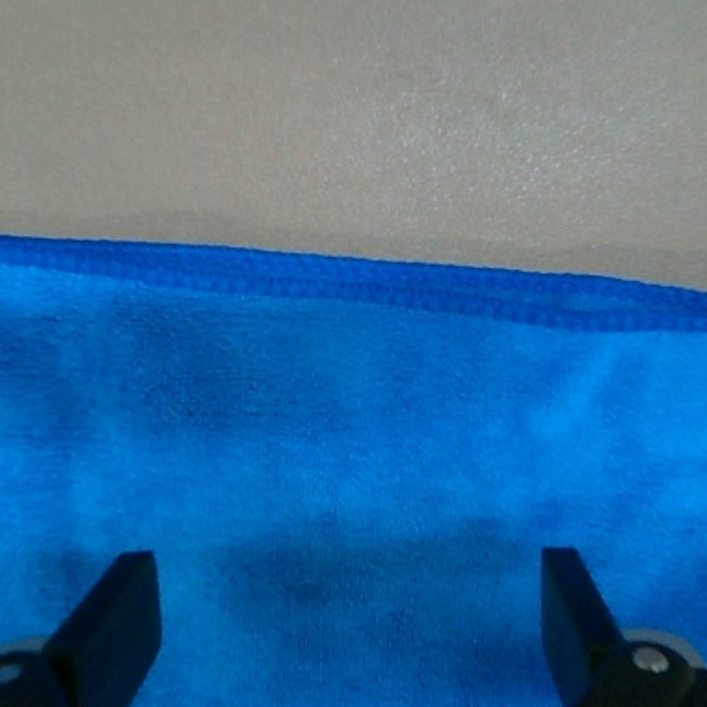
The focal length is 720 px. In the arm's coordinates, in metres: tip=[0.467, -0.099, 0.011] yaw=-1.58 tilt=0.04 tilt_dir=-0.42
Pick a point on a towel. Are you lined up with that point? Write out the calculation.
Towel: pixel (348, 445)
Where the gripper would land: (350, 556)
Gap right in the image ≈ 0.000 m
Gap up in the image ≈ 0.027 m
Image right, in the arm's axes = (cos(yaw), sin(yaw)) = (cos(-1.58), sin(-1.58)) = (-0.009, -1.000)
Image up, in the arm's axes = (-sin(yaw), cos(yaw)) = (1.000, -0.009)
Move = gap right · image right + gap up · image up = 0.000 · (-0.009, -1.000) + 0.027 · (1.000, -0.009) = (0.027, 0.000) m
Target = tip + move = (0.467, -0.099) + (0.027, 0.000) = (0.494, -0.099) m
Distance to move = √(0.027² + 0.000²) = 0.027 m
Lined up (within 0.02 m)? 0.027 ≥ 0.02, so no
